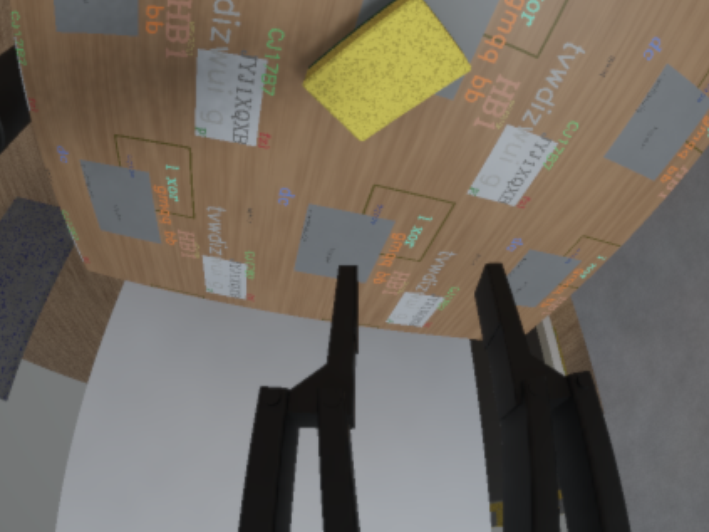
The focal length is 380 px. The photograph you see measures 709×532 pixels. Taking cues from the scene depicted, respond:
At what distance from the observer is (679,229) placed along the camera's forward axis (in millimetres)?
428

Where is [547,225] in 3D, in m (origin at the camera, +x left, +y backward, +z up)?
(-0.195, -0.350, 0.038)

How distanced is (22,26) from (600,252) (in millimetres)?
624

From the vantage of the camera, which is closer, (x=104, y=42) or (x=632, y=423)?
(x=104, y=42)

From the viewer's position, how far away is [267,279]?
434 millimetres

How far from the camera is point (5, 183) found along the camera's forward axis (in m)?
1.264

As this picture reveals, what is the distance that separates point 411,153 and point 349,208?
0.080 metres

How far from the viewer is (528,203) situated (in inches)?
12.88

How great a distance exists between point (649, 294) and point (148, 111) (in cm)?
69.4

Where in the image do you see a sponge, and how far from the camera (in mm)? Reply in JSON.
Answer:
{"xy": [386, 66], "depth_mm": 204}

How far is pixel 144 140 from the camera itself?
0.281 meters

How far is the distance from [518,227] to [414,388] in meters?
0.391

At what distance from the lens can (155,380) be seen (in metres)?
0.535

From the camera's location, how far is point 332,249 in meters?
0.387

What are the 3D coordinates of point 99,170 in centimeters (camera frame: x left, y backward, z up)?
(25.0, -30.7, 8.6)

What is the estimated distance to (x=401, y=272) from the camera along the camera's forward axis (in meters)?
0.415

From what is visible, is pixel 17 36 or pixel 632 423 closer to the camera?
pixel 17 36
